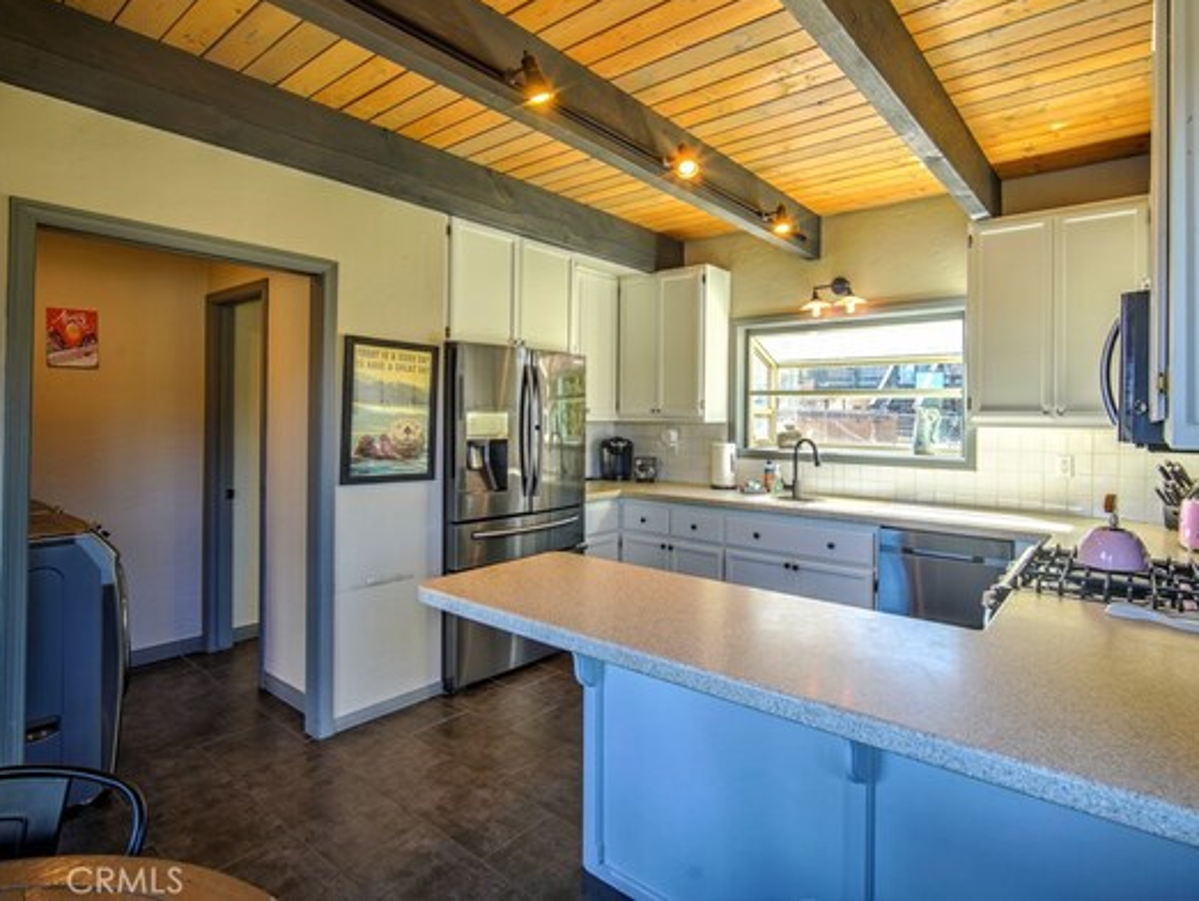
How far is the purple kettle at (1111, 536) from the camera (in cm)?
197.7
